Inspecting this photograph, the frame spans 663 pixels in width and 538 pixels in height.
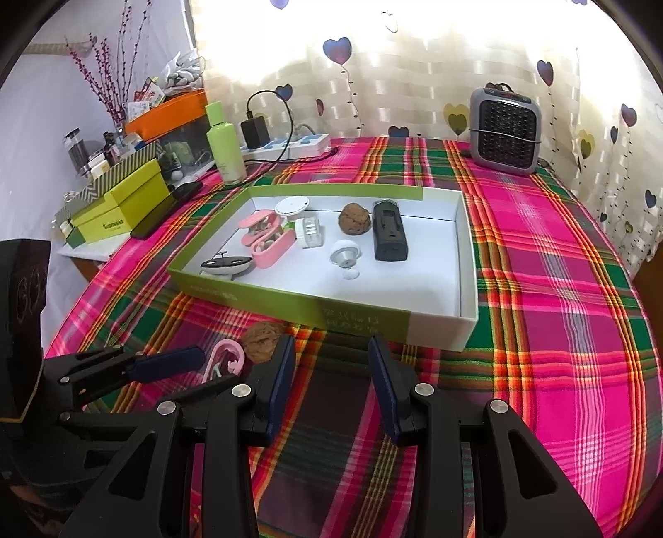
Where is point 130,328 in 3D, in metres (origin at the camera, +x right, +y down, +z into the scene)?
(-0.207, 0.053, 0.202)

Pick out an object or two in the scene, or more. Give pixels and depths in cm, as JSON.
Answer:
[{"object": "box", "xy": [290, 308], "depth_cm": 16.3}]

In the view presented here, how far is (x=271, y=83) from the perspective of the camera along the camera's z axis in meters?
0.47

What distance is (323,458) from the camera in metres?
0.11

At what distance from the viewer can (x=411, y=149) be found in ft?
1.31

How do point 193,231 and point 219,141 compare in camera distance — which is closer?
point 193,231

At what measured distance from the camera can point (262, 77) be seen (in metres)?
0.46

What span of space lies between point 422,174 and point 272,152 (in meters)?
0.29

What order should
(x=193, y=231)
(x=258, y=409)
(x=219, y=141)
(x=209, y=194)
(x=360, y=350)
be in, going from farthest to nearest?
(x=209, y=194)
(x=219, y=141)
(x=193, y=231)
(x=360, y=350)
(x=258, y=409)

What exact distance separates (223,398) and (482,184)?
1.178 ft

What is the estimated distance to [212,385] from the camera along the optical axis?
116 mm

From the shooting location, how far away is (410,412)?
69 millimetres

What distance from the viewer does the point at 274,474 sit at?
0.348 ft

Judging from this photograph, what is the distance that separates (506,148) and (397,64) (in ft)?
0.94

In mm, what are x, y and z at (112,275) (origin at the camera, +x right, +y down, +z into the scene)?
(-329, -3, 283)

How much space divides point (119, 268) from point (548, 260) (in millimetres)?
535

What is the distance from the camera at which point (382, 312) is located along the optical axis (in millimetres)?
133

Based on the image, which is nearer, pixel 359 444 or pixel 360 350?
pixel 359 444
